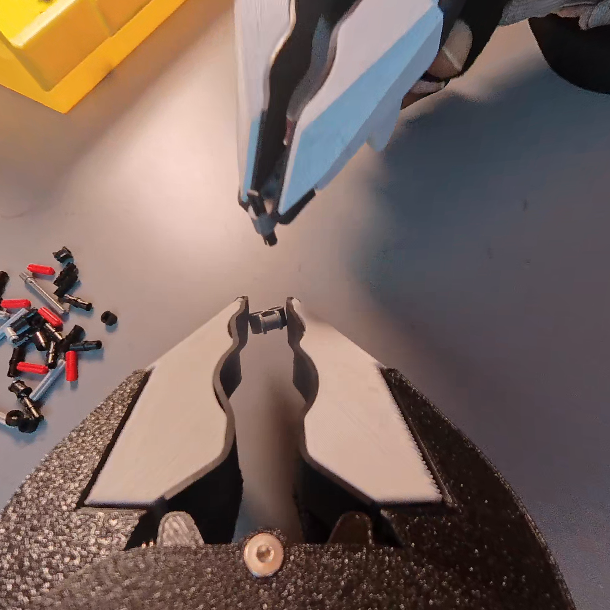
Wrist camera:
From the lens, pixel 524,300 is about 0.17 m away.
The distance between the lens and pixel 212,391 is 0.08 m.
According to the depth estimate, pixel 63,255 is 0.19 m from the camera.
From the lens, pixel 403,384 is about 0.09 m away.
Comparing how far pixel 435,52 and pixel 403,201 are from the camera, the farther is pixel 403,201.
